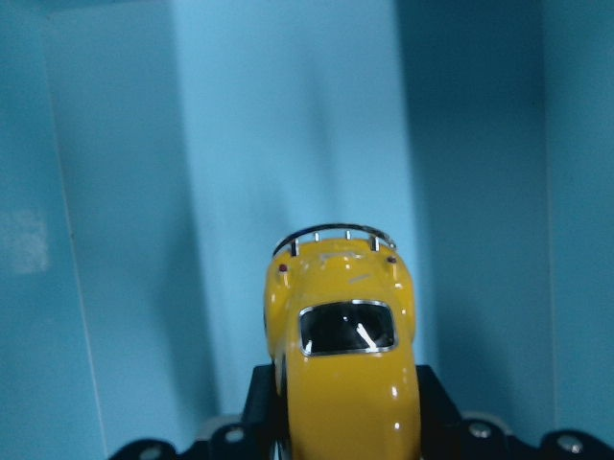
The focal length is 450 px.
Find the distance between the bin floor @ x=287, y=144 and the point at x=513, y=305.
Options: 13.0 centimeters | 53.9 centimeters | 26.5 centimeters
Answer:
13.0 centimeters
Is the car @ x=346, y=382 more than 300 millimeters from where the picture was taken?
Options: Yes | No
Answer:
No
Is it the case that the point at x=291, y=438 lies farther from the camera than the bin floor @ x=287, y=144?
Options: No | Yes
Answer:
No
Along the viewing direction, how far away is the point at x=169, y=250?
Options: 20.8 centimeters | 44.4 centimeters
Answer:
20.8 centimeters
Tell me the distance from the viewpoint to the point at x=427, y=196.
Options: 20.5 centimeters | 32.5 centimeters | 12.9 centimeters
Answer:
20.5 centimeters
